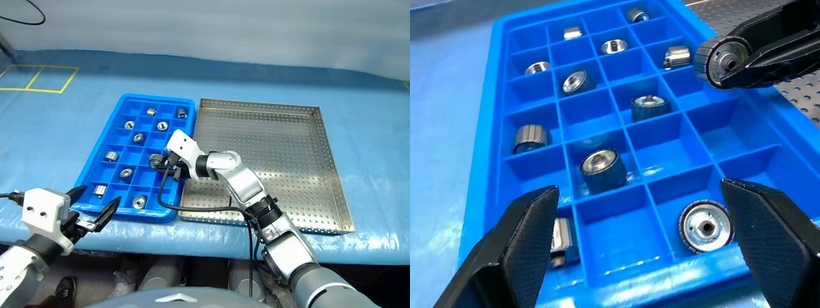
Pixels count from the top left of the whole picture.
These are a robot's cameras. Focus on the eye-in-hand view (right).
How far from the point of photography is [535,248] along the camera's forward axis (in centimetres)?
7.8

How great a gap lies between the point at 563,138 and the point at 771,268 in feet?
0.569

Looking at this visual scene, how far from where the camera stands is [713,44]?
6.85 inches

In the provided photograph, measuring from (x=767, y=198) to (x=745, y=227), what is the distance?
1.7cm

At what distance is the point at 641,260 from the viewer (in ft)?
0.575

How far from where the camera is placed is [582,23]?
308mm

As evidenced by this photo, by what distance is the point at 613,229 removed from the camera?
7.50 inches

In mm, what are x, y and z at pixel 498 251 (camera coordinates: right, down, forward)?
(-29, 23, 62)

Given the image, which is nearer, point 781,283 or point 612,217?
point 781,283

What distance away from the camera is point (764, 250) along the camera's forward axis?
0.249ft

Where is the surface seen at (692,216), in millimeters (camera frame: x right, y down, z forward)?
(52, 42, 171)

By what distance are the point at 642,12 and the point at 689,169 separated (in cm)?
22.7

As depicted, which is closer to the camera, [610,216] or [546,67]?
[610,216]

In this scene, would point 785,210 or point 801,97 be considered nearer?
point 785,210

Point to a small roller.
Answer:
[559,232]

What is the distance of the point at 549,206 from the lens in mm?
94

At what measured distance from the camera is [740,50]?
6.93 inches
